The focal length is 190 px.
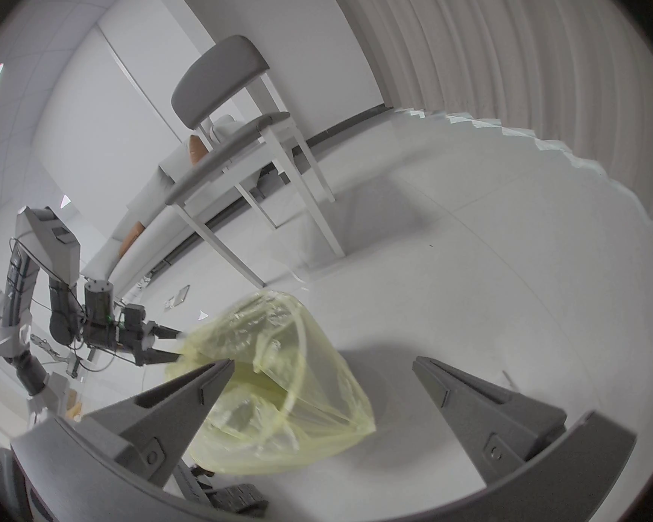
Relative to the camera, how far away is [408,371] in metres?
0.335

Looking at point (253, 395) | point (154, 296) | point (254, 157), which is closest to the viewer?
point (253, 395)

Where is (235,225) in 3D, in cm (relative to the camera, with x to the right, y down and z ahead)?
(-67.7, -26.8, 136.0)

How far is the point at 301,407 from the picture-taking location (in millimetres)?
170

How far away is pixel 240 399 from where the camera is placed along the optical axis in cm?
18.8

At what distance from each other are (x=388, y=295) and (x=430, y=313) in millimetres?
109

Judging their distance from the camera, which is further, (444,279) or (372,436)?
(444,279)

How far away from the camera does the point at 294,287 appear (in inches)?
25.06

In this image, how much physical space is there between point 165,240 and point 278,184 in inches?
43.70

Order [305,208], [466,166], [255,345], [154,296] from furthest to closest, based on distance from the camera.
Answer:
[154,296] > [305,208] > [466,166] > [255,345]

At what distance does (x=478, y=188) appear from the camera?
1.765 feet

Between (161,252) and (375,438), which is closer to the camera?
(375,438)

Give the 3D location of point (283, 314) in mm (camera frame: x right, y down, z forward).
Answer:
(-56, 70, 246)

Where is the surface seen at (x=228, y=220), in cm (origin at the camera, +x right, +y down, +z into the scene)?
(-83.9, -34.6, 153.7)

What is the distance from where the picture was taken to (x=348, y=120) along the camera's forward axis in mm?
1834

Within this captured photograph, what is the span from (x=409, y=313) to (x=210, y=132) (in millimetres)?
1489

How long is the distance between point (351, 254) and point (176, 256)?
194.6cm

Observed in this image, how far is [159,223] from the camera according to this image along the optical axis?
4.346 ft

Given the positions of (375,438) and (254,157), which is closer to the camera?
(375,438)

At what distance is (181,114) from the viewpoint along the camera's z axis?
1.745 feet

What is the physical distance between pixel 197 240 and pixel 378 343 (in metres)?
1.890

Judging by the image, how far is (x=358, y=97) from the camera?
167.6 cm

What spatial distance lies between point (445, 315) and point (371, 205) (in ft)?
1.655
